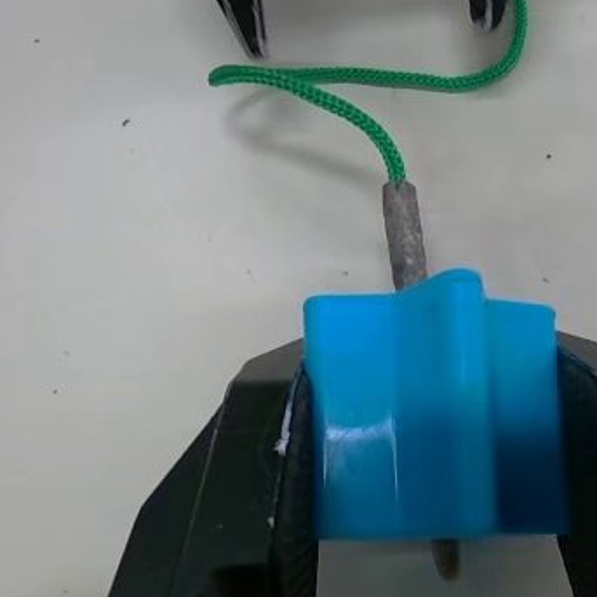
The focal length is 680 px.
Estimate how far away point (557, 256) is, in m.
0.109
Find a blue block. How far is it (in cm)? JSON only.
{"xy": [432, 409], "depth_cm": 7.9}
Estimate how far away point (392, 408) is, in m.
0.082
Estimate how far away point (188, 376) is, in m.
0.104
